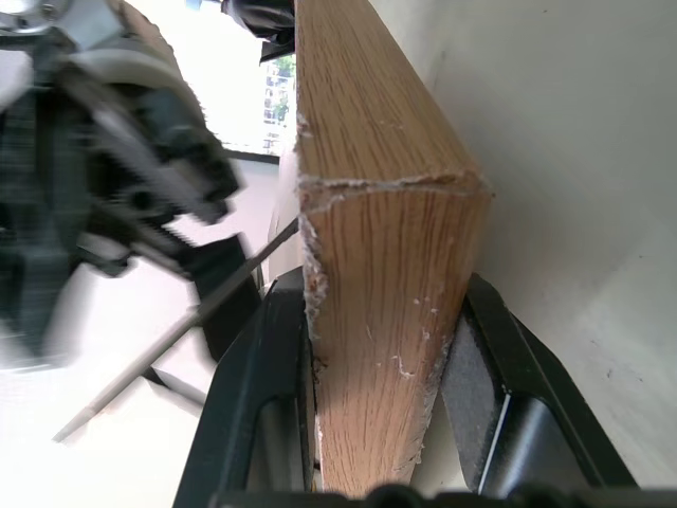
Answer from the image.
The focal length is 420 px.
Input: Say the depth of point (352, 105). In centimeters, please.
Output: Point (352, 105) sits about 8 centimeters away.
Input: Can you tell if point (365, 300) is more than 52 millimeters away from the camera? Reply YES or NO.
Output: YES
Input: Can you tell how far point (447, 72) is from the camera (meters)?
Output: 0.14 meters, roughly.
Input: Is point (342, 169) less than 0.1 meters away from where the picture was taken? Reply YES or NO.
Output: YES
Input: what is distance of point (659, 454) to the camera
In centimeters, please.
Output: Depth: 7 centimeters.
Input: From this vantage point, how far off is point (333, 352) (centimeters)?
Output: Maybe 8 centimeters.
